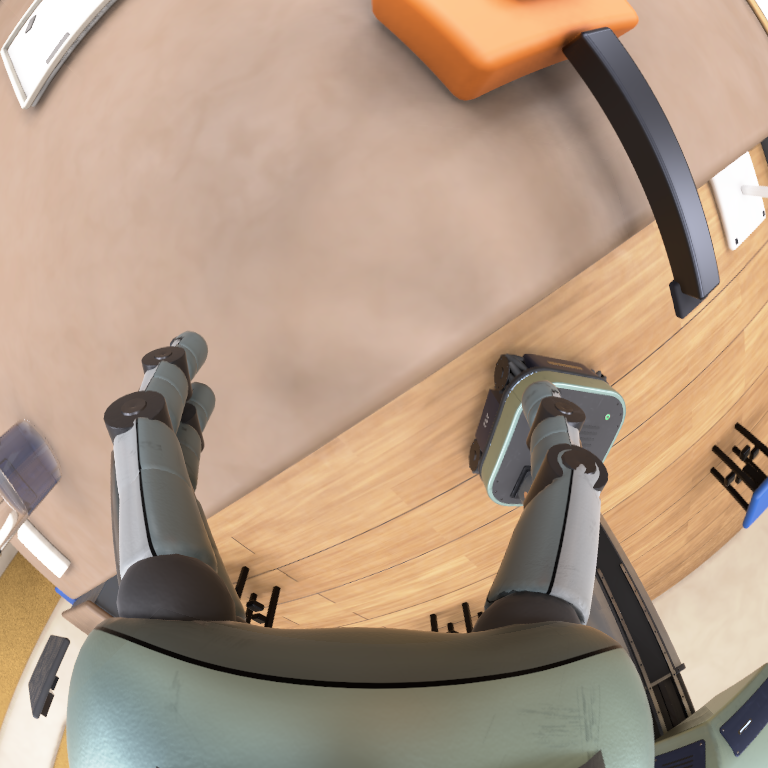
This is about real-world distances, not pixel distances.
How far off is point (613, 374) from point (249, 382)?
1.296m

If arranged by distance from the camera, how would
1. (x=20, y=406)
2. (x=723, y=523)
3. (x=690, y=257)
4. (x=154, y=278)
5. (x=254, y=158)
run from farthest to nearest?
(x=723, y=523), (x=20, y=406), (x=154, y=278), (x=254, y=158), (x=690, y=257)

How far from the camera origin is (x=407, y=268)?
16.4cm

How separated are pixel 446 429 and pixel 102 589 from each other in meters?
1.790

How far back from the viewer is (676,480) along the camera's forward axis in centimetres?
135.8

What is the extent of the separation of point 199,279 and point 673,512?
2.619 m

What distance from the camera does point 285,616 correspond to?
6.067 feet

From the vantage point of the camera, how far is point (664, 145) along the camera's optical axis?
0.078 m

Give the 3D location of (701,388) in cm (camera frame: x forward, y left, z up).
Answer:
(109.2, -155.9, -2.2)

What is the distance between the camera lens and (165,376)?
8.2 cm

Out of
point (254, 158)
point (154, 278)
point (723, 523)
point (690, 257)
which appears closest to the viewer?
point (690, 257)

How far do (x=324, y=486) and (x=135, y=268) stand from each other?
1.211m

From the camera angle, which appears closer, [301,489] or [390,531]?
[301,489]

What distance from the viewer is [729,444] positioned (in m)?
1.275

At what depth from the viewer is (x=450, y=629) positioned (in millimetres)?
1832

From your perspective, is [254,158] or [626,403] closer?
[254,158]

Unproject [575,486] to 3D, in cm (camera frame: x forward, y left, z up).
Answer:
(7.0, -4.7, -2.5)

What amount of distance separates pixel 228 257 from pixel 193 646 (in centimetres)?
17.9

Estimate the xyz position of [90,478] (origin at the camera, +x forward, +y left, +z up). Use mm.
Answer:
(238, 305, -98)

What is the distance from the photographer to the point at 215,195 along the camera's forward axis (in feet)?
0.469

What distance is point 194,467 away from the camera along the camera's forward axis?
9.0 cm

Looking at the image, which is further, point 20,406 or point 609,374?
point 609,374

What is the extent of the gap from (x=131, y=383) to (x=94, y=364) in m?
0.041
